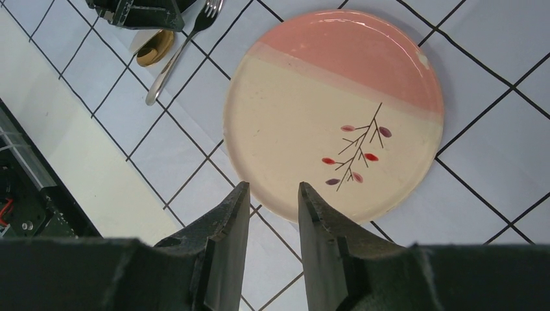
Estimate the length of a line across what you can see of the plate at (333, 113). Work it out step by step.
Actual size: about 20.9 cm
Edge pixels: (224, 115), (442, 117)
Apparent size = sqrt((442 - 224)^2 + (117 - 115)^2) = 218 px
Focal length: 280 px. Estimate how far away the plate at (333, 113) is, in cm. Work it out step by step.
Distance from the camera = focal length * actual size / apparent size = 280 * 20.9 / 218 = 26.8 cm
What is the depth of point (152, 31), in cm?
32.4
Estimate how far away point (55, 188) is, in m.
0.401
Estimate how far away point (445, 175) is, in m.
0.250
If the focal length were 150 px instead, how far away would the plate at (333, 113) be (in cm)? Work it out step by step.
Distance from the camera = focal length * actual size / apparent size = 150 * 20.9 / 218 = 14.4 cm
